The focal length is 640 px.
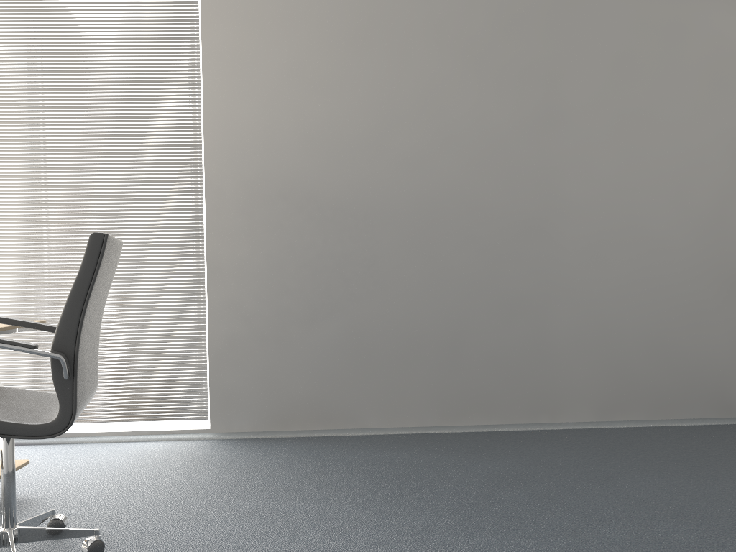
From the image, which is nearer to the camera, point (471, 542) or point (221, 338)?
point (471, 542)

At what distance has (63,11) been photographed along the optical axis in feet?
11.7

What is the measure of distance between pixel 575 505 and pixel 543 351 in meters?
1.26

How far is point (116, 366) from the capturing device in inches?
141

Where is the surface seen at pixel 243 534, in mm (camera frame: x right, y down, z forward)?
(-437, 906, 2235)

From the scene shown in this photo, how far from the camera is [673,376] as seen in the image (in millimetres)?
3631

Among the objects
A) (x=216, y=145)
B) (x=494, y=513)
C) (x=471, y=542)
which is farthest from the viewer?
(x=216, y=145)

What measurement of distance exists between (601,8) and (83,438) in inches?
147

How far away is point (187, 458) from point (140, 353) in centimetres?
75

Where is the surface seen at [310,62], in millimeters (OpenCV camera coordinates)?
(-321, -1182, 3536)

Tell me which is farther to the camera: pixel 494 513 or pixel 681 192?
pixel 681 192

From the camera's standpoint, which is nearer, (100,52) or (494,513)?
(494,513)

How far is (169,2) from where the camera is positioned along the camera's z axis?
3569 millimetres

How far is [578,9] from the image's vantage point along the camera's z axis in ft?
11.8

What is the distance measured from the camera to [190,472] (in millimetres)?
2937

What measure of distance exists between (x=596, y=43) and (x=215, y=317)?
2629mm

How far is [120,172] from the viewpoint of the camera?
3567 millimetres

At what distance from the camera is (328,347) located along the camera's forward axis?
3.55 m

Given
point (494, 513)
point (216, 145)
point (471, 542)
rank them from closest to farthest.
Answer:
1. point (471, 542)
2. point (494, 513)
3. point (216, 145)

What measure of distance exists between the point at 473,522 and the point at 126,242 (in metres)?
2.41

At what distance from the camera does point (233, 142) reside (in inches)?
139

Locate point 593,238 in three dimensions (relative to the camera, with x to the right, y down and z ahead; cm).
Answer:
(128, -21, 361)

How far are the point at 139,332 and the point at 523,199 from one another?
2.28 meters
